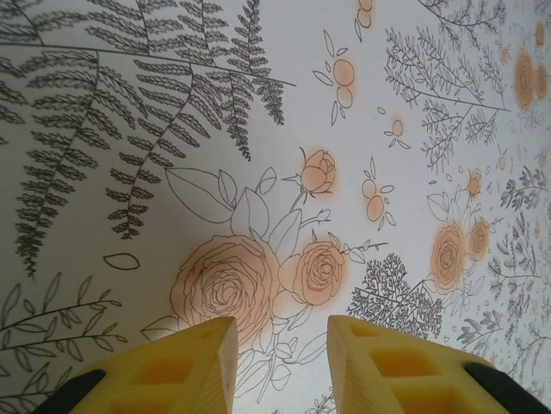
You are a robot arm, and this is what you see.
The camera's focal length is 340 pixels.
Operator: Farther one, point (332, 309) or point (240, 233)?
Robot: Point (332, 309) is further.
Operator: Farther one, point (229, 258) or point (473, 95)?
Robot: Point (473, 95) is further.
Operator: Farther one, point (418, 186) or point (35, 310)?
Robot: Point (418, 186) is further.
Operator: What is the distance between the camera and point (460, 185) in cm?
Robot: It's 20.5 centimeters away.
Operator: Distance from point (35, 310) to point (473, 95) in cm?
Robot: It's about 24.6 centimeters.
